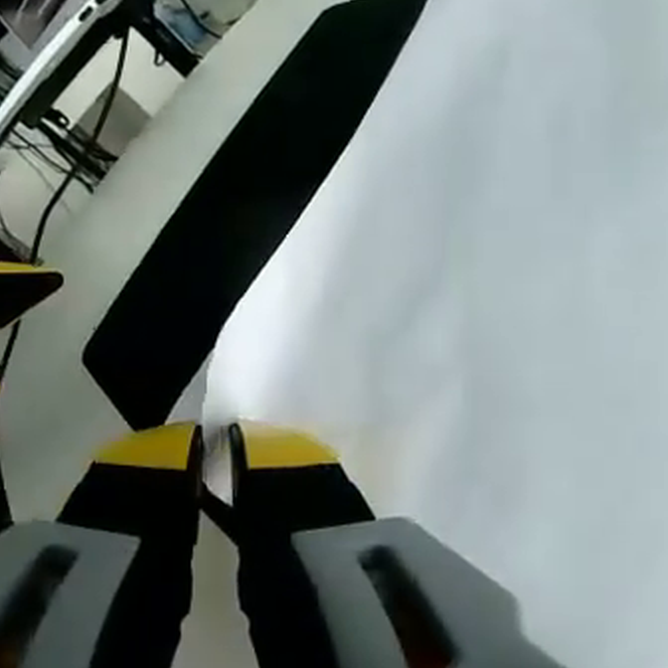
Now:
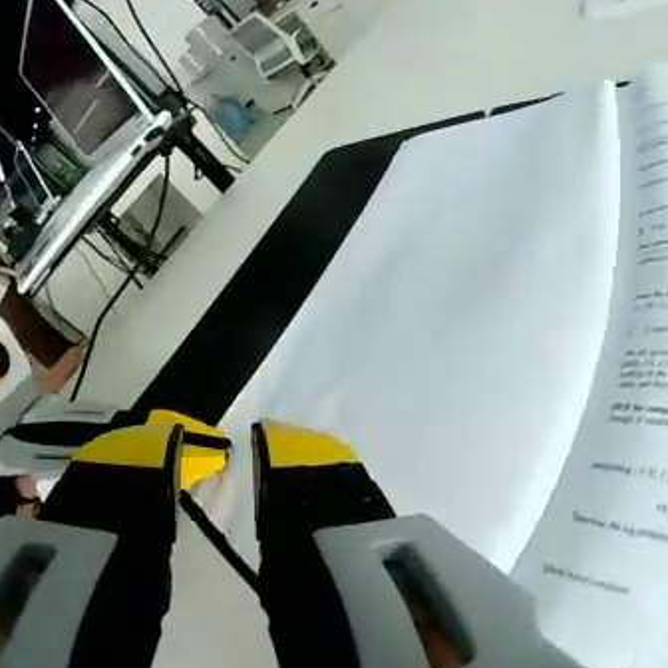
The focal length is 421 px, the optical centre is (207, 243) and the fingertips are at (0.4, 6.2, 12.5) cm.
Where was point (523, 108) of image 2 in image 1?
out of view
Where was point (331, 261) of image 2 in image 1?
[356, 129]
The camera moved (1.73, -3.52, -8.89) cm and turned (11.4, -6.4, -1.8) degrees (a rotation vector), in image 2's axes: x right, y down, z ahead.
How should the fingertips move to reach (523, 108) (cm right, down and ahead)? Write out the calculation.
In image 1: out of view, so can't triangulate
Depth by eye ≈ 20.8 cm
Right of the camera ≈ 20.8 cm
Down from the camera ≈ -8.9 cm
Offset = (right, down, depth) - fingertips = (20.8, -8.9, 20.8) - (0.4, 6.2, 12.5) = (20.4, -15.1, 8.3) cm
Between the fingers? no
